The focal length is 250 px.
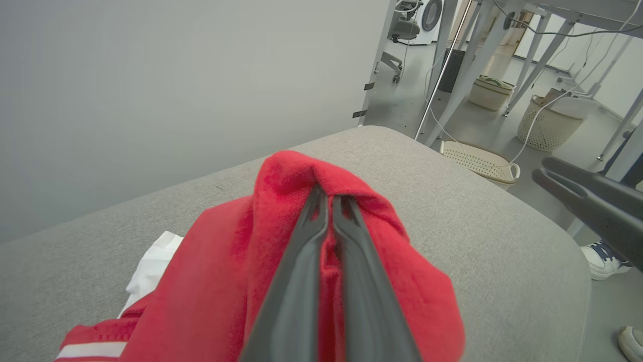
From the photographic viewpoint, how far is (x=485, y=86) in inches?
87.62

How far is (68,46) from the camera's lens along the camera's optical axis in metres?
0.338

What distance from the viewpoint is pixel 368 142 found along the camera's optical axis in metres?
0.543

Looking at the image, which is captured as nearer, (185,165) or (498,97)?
(185,165)

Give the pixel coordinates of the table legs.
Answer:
(467, 78)

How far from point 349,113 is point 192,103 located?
0.474 m

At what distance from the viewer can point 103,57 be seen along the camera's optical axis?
371 mm

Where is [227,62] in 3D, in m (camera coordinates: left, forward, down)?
(0.186, 0.487, -0.222)

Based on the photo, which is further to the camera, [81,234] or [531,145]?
[531,145]

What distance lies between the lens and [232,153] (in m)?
0.627

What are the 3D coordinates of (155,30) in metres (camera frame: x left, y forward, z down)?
(0.270, 0.390, -0.234)

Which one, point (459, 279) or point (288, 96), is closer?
point (459, 279)

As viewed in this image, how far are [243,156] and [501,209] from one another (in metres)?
0.579

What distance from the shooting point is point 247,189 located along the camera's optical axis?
35.8cm

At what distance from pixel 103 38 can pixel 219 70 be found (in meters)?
0.183

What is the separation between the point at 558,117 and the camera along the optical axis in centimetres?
174.0

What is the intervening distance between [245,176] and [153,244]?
0.521ft

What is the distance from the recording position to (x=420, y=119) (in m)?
1.754
